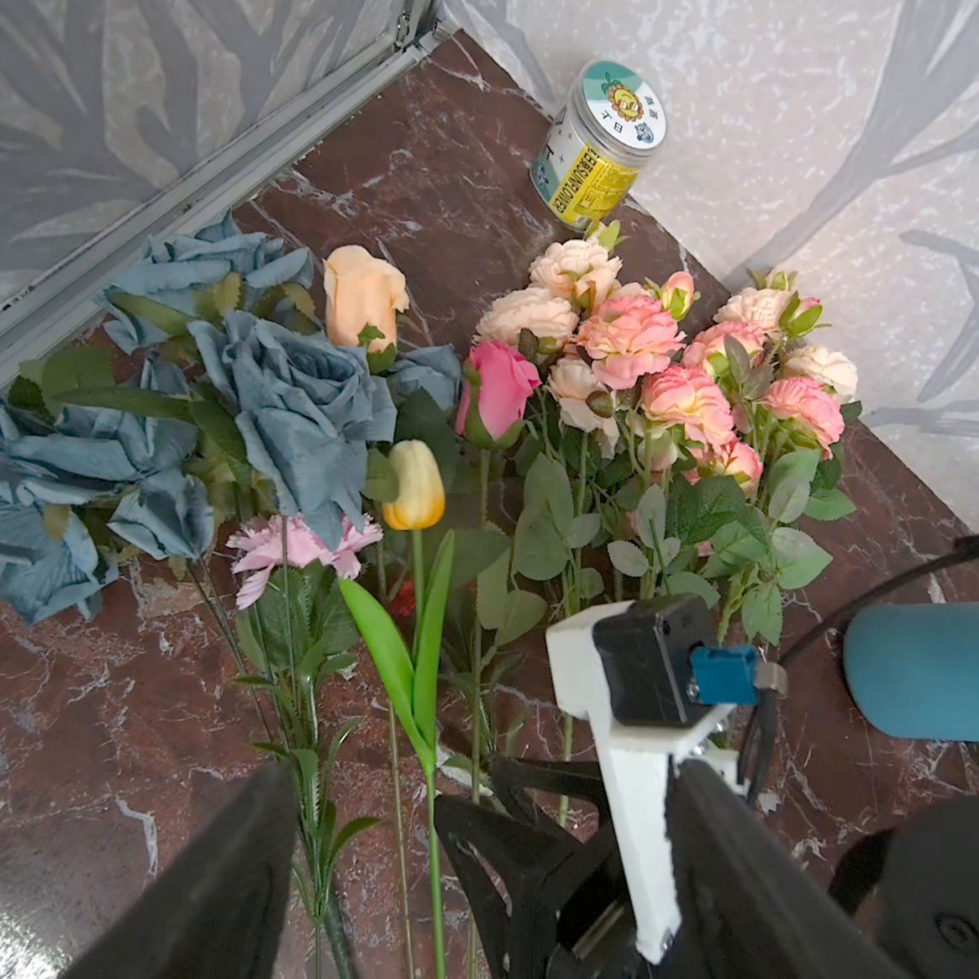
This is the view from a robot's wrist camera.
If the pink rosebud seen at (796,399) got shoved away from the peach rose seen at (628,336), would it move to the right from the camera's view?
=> Yes
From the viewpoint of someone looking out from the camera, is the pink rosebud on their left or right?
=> Right
